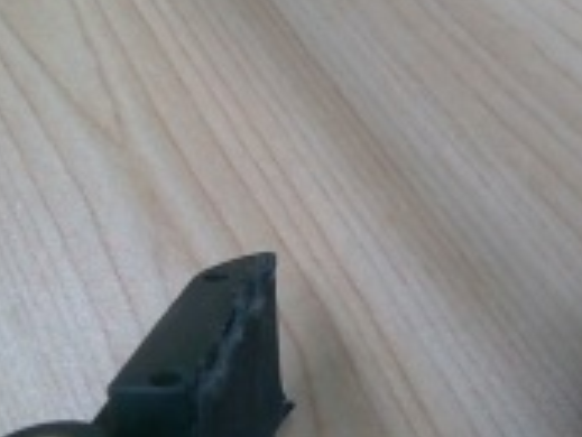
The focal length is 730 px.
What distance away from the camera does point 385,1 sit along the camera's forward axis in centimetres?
14.4

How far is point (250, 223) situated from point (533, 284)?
0.154 ft

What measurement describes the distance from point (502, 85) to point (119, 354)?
8.0 centimetres

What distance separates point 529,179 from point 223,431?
0.240 ft

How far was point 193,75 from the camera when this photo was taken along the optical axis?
0.462 ft

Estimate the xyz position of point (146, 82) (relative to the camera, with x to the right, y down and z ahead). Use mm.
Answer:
(-26, -25, 141)

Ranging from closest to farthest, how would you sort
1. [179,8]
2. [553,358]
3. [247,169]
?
[553,358]
[247,169]
[179,8]

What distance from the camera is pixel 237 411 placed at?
0.074 m

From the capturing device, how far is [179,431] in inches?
2.54

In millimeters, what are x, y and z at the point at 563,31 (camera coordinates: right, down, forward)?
(52, -36, 134)

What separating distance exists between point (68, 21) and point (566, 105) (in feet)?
0.315

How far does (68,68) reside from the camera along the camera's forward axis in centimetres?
14.5

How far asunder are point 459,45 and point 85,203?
0.072 m

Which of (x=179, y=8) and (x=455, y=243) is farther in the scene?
(x=179, y=8)

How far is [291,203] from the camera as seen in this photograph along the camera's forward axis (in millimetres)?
124

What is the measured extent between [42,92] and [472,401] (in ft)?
0.313

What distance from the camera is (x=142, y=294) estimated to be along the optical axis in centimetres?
12.0

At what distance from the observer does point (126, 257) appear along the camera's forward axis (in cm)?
12.4

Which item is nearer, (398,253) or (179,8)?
(398,253)

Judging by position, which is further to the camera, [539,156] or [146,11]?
[146,11]

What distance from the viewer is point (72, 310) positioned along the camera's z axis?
0.120 m

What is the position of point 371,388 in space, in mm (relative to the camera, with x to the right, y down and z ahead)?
(12, 25, 107)

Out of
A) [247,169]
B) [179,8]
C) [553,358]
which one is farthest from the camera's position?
[179,8]
